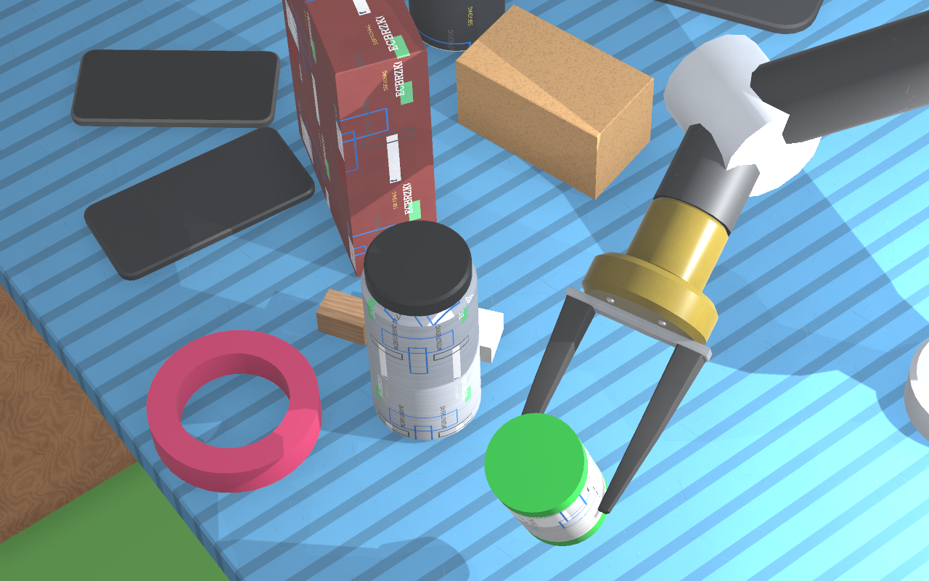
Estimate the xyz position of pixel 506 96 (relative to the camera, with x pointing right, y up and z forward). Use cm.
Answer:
(3.0, 13.8, 153.9)

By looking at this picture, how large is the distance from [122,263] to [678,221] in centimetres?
44.9

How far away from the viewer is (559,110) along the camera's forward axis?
1.516 meters

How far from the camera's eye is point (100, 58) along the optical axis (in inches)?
64.67

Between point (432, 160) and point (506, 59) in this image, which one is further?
point (506, 59)

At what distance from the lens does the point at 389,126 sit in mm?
1406

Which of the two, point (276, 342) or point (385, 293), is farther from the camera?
point (276, 342)

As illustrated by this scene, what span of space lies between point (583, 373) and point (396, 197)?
17.5 cm

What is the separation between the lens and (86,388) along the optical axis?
4.887ft

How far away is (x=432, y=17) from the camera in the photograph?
5.313 ft

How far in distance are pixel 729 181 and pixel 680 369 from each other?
4.54 inches

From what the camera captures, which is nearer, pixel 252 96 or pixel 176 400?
pixel 176 400

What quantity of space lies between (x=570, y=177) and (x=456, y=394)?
233 millimetres

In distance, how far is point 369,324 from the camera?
4.456 ft

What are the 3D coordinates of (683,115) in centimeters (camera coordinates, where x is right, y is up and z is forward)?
(13.2, 10.6, 130.1)

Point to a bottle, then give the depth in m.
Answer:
[546,478], 1.184 m

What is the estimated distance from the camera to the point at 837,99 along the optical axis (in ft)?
4.074

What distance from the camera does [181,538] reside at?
2.474m
